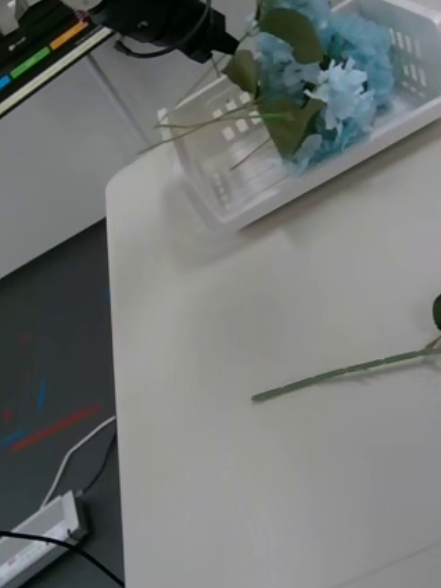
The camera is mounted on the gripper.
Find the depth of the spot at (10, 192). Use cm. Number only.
248.5
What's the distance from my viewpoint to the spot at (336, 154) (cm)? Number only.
67.5
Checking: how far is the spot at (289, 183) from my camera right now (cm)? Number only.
68.4
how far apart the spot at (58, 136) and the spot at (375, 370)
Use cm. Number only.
221.1
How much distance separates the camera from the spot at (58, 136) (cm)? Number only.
237.7
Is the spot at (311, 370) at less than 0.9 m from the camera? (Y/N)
Y
